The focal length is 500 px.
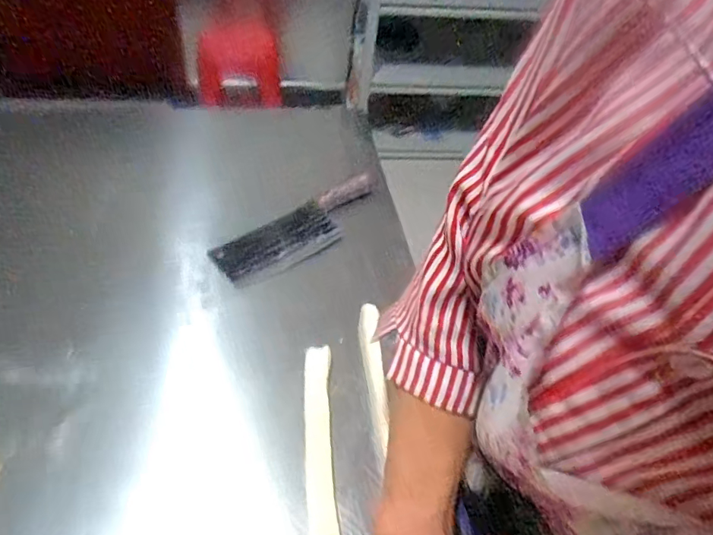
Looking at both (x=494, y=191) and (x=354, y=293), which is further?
(x=354, y=293)

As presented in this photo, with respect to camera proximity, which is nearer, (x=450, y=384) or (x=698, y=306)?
(x=698, y=306)

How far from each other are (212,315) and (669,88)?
513mm

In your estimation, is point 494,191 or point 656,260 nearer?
point 656,260

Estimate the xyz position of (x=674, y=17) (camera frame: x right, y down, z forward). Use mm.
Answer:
(116, -91, 191)

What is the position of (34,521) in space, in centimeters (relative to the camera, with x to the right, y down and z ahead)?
(-29.5, 23.3, 43.1)

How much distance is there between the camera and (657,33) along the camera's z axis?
0.643ft

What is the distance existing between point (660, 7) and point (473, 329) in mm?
202

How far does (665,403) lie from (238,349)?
1.578 feet

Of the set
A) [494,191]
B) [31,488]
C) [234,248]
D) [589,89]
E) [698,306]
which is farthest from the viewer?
[234,248]

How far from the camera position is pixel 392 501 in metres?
0.351

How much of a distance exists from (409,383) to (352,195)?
0.452 meters

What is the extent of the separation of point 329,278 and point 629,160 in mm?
496

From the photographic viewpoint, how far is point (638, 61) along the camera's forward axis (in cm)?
20.2

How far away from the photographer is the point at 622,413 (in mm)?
195

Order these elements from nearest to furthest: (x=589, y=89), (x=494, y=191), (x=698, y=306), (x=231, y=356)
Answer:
(x=698, y=306) → (x=589, y=89) → (x=494, y=191) → (x=231, y=356)

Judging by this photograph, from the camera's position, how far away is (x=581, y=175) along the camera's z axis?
0.218 metres

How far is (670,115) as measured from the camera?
19.1cm

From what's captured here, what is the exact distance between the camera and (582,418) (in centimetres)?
20.6

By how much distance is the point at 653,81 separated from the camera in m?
0.198

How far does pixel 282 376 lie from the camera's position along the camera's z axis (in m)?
0.598

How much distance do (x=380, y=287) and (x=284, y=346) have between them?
159 millimetres

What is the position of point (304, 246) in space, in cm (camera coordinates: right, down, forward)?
(-7.2, -2.8, 67.9)
